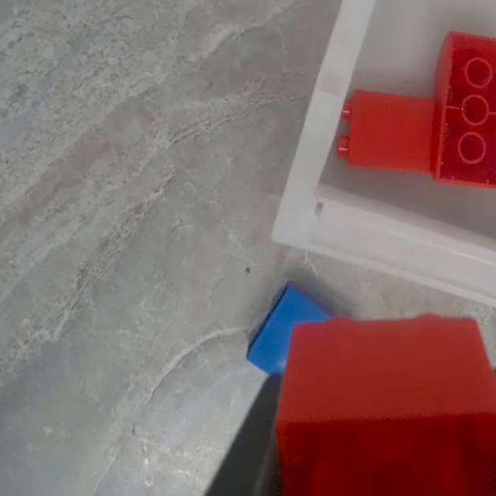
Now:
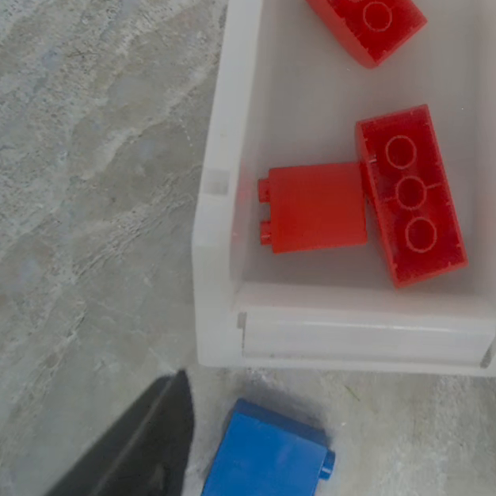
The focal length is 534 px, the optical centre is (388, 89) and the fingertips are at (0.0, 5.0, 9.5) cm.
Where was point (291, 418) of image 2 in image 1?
[331, 308]
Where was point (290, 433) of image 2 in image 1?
[332, 318]
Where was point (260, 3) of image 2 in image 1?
out of view
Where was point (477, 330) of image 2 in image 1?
out of view
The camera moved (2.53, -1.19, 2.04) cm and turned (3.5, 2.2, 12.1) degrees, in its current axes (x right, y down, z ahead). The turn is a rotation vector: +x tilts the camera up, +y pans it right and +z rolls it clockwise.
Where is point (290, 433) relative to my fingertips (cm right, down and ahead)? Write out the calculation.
Same point in image 1: (332, 318)
Lens distortion: small
Without the rotation = (332, 318) rotated by (-3.5, -2.2, -12.1) degrees = (364, 367)
Disparity in x = 364 − 290 = 74 px
Pixels from centre = 364 − 388 = -24 px
Depth = (focal length × move right − pixels from centre × move ahead) / disparity = (534 × 2.53 − (-24) × 2.04) / 74 = (1351.02 − (-48.96)) / 74 = 1399.98 / 74 = 18.9 cm
Right of the camera ≈ -3.5 cm
Down from the camera ≈ 11.4 cm
From the fingertips = (right, down, depth) − fingertips = (-3.5, 11.4, 18.9) − (0.0, 5.0, 9.5) = (-3.5, 6.4, 9.4) cm
Between the fingers? no
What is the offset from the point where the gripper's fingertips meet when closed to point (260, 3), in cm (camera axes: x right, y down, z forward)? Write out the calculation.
Same point in image 1: out of view, so can't triangulate
Depth by eye ≈ 16.6 cm
Right of the camera ≈ -4.0 cm
Down from the camera ≈ -2.5 cm
From the fingertips = (right, down, depth) − fingertips = (-4.0, -2.5, 16.6) − (0.0, 5.0, 9.5) = (-4.0, -7.5, 7.1) cm
Between the fingers? no
